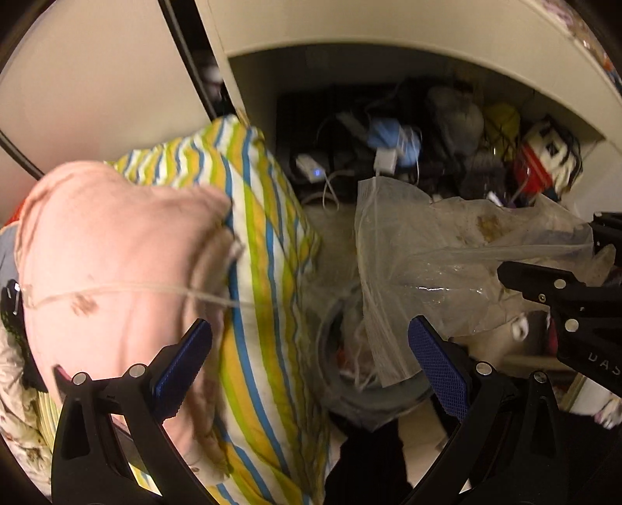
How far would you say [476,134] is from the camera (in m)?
0.580

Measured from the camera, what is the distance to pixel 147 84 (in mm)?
278

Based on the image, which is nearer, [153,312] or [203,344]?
[203,344]

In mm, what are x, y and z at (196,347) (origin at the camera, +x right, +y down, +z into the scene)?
(-49, 42, 90)

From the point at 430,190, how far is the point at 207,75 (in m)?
0.726

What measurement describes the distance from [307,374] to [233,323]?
172 mm

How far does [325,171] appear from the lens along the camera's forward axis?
2.141 feet

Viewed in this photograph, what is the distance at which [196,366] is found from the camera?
86 millimetres

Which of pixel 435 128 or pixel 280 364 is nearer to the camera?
pixel 280 364

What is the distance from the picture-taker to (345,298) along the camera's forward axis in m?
0.386

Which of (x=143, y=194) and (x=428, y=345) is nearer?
(x=428, y=345)

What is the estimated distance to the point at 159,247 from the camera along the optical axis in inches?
6.48

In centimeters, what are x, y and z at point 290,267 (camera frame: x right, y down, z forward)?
(-3.0, 2.3, 36.7)

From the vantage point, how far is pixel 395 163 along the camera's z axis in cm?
58.8

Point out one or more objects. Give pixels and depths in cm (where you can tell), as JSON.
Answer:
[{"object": "round grey trash bin", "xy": [388, 400], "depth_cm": 30.9}, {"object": "white desk", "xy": [388, 35]}, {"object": "white charger", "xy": [384, 159], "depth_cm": 58.1}, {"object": "pink blanket", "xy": [116, 253], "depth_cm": 15.4}]

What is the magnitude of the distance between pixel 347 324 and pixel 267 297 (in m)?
0.154

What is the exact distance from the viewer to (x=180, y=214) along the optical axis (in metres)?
0.205

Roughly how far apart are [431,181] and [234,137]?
1.987ft
